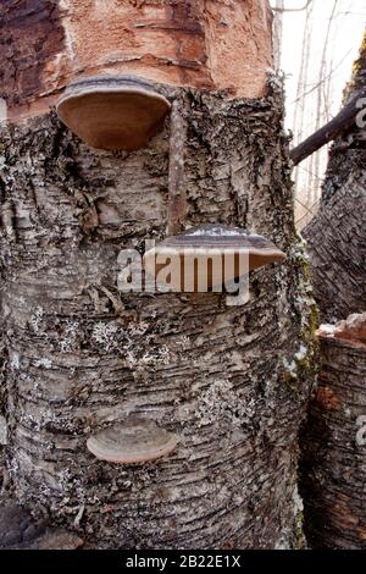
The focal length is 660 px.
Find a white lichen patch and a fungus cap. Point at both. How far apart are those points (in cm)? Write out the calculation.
White lichen patch: pixel (223, 406), depth ≈ 86.3 cm
Fungus cap: pixel (210, 257), depth ≈ 67.7 cm
Gap across the image ≈ 18.7 cm
Depth gap = 86.3 - 67.7 = 18.6 cm
Straight-line distance = √(gap across the image² + depth gap²) = √(18.7² + 18.6²) = 26.4 cm
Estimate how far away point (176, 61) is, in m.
0.807
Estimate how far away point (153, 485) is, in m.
0.844
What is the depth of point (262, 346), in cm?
89.8
